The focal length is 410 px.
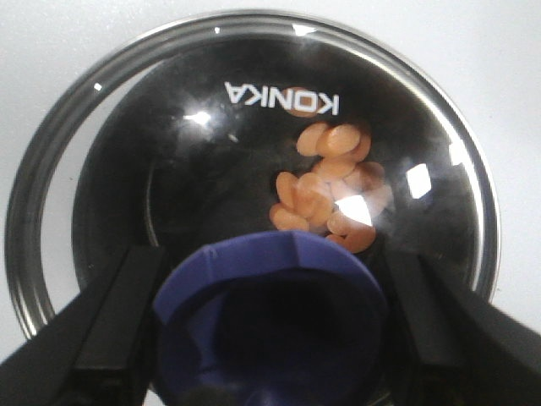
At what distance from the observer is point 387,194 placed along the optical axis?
0.238 m

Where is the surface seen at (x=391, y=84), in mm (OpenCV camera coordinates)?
(62, -51, 212)

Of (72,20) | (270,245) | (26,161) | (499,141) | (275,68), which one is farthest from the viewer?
(499,141)

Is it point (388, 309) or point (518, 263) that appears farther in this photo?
point (518, 263)

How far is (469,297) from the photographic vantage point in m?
0.087

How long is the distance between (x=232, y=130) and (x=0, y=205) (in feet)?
0.468

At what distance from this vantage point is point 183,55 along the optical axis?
0.202 metres

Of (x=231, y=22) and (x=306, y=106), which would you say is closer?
(x=231, y=22)

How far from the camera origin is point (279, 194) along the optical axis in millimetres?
250

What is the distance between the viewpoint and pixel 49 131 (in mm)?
186

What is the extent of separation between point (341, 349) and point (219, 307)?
30 millimetres

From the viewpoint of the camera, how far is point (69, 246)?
253 mm

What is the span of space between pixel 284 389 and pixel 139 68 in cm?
15.9

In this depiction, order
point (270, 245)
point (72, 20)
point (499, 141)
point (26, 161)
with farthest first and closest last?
point (499, 141) > point (72, 20) > point (26, 161) > point (270, 245)

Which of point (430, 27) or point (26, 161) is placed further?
point (430, 27)

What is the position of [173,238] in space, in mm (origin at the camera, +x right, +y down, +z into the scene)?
(-55, 30, 234)

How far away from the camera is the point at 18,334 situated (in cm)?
25.4

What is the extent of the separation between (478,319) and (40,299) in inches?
7.66

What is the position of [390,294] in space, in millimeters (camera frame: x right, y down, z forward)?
(28, 26, 97)

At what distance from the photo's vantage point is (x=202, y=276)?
0.283 feet

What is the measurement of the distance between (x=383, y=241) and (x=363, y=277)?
15.8 cm

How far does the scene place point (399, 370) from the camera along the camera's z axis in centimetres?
8.6
